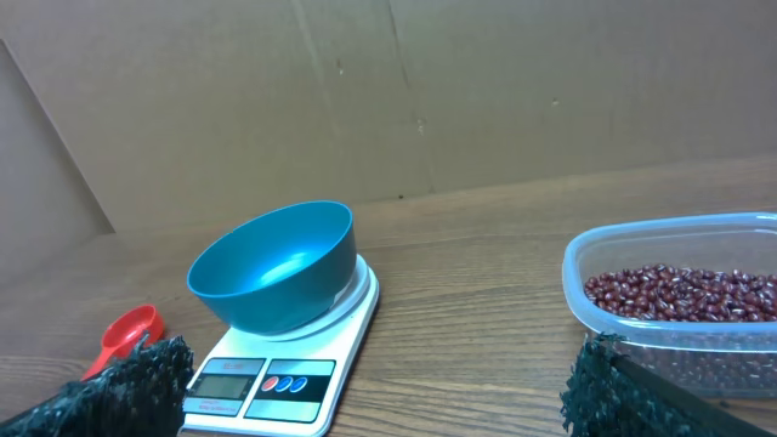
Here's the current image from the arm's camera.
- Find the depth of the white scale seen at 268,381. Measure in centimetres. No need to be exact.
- 34 cm
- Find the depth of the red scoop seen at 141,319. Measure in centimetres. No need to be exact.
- 49 cm
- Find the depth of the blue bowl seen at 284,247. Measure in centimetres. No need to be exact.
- 47 cm
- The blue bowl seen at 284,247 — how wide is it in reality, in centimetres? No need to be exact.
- 14 cm
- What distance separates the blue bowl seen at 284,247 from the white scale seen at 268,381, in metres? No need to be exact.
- 0.17 m
